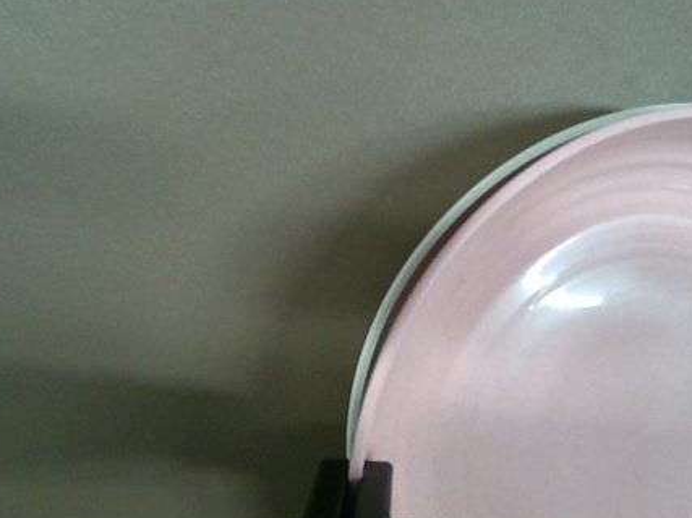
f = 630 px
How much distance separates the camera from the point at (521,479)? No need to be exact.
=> The camera is 183mm from the point at (521,479).
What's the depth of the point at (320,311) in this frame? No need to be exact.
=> Close to 191mm.
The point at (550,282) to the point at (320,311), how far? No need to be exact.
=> Estimated: 68mm.
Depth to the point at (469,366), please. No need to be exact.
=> Close to 175mm.
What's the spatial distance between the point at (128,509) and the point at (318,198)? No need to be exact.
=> Roughly 114mm.
